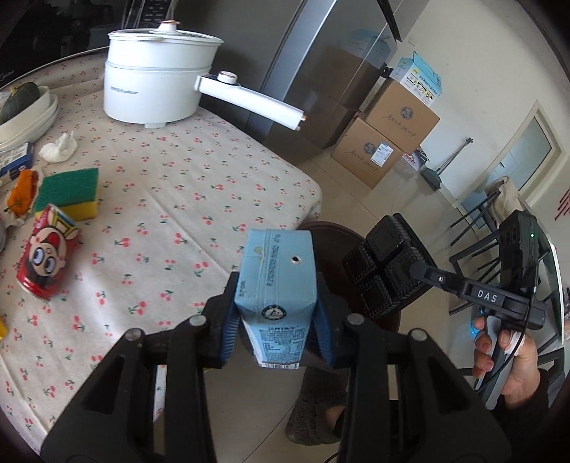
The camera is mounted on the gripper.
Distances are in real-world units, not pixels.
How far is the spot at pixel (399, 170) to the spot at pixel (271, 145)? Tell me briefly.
That's roughly 163.6 centimeters.
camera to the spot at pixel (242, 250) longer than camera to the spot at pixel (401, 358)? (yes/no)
Yes.
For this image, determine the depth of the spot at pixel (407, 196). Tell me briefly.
Roughly 143.5 centimeters.
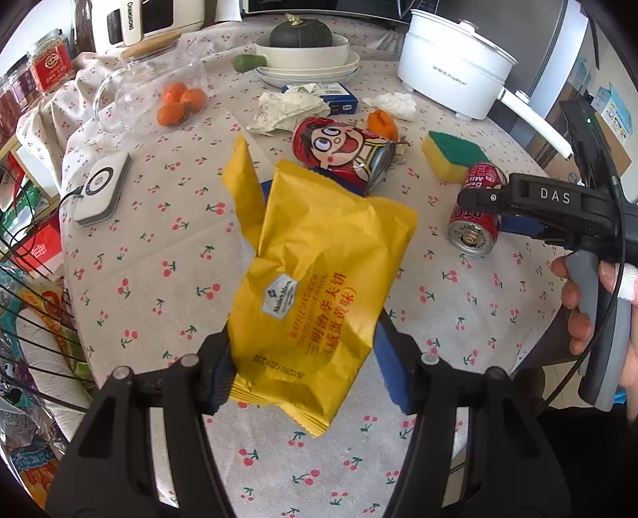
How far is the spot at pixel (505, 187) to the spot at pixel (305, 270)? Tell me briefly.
That's roughly 14.8 centimeters.
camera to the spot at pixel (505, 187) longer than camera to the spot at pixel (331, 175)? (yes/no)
No.
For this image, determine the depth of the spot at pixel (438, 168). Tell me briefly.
Roughly 23.6 centimeters.
